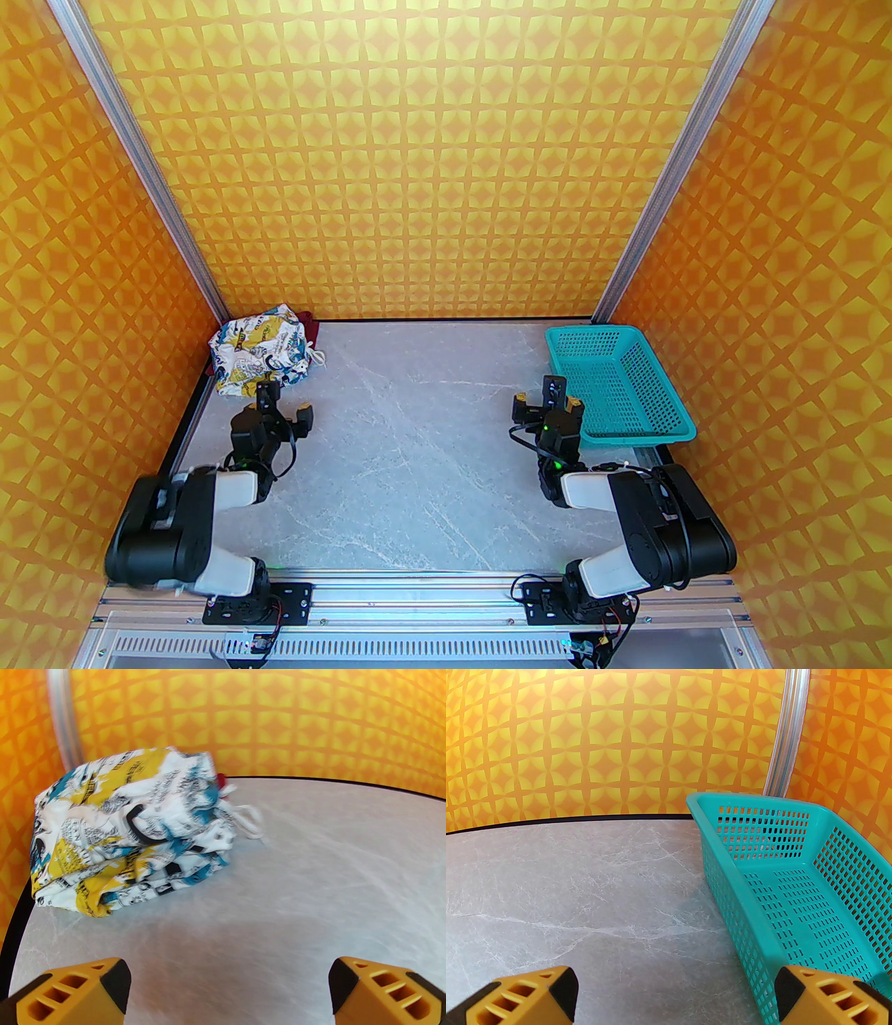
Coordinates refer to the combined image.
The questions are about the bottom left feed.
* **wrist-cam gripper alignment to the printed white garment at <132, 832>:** Left by 0.075 m, then up by 0.004 m
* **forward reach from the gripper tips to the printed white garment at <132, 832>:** 0.142 m
